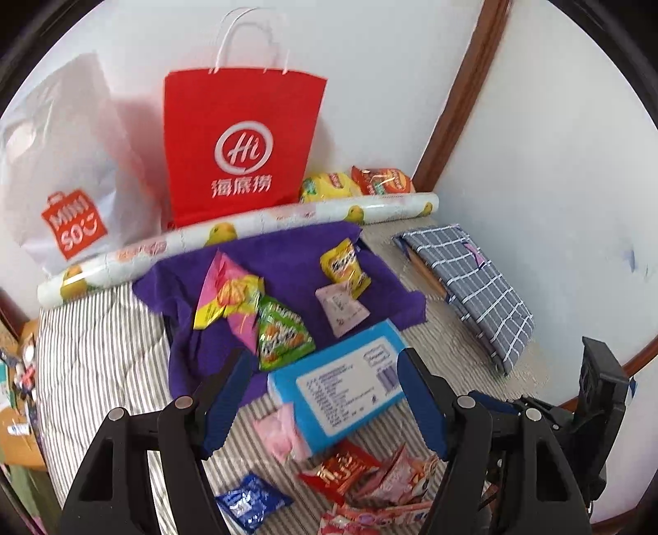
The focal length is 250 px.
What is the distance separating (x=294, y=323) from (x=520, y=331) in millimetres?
460

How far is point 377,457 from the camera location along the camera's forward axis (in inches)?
9.36

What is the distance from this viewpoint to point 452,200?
0.678m

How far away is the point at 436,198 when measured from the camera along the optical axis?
59.4 cm

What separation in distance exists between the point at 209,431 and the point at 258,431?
201mm

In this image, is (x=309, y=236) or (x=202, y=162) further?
(x=309, y=236)

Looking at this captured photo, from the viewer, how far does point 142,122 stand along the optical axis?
0.263m

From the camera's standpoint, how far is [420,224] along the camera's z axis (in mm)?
591

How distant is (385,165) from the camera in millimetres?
637

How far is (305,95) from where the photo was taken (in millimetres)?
283

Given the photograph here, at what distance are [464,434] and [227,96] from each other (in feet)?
1.213

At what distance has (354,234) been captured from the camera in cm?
42.6

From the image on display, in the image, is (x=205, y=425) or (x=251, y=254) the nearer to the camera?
(x=205, y=425)

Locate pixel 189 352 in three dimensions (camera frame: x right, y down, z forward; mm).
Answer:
(-154, 75, 254)

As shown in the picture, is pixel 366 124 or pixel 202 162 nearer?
pixel 202 162

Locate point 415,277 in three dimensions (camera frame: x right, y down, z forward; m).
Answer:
(0.172, -0.017, 0.454)

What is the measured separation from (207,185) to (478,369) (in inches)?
20.38
